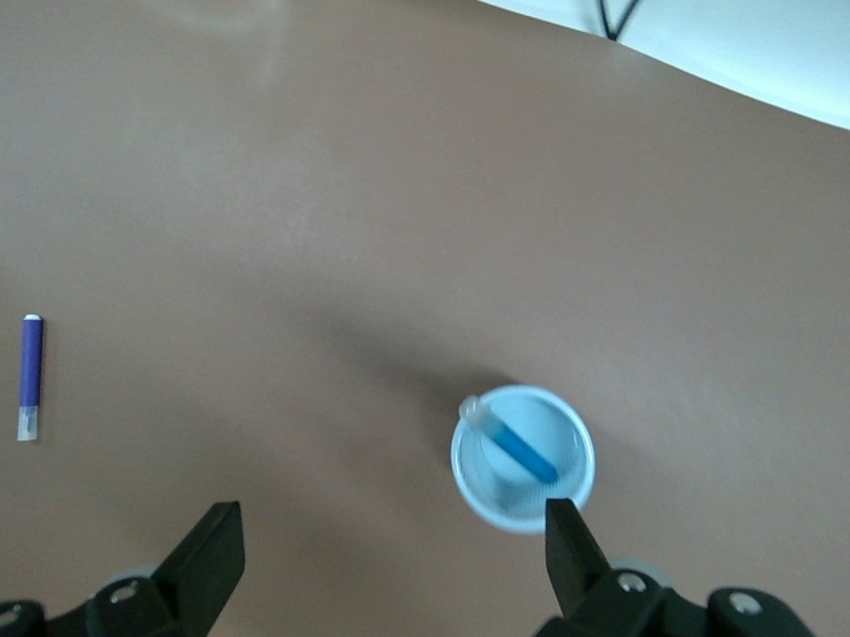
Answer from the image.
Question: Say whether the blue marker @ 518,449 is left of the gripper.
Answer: no

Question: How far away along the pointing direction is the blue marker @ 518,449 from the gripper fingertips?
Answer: 193 mm

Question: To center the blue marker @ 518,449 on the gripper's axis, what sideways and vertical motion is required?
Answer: right by 76 mm / down by 54 mm

